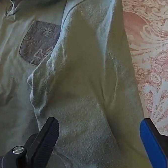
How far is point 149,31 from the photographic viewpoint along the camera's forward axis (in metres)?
0.169

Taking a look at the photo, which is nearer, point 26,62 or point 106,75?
point 106,75

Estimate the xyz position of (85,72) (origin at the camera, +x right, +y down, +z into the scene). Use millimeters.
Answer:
(2, -13, 169)

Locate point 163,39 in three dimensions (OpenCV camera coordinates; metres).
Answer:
(0.097, -0.054, 0.163)

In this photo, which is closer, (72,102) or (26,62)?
(72,102)

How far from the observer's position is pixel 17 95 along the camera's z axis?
0.637 ft

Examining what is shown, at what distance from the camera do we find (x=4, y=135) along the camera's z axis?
0.620 feet

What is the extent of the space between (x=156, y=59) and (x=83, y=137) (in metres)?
0.121

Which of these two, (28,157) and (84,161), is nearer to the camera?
(28,157)

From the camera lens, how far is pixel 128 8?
18.1 cm

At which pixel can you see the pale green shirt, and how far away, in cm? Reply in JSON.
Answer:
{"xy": [42, 68], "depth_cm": 15.7}

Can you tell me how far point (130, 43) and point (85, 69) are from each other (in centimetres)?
6.3

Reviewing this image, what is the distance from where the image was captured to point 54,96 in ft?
0.544

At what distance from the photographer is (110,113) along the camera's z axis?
0.161 m

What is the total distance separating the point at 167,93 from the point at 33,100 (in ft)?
0.492

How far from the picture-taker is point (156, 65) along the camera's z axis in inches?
6.34

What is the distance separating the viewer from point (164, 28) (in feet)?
0.542

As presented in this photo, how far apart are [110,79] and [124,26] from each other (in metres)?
0.072
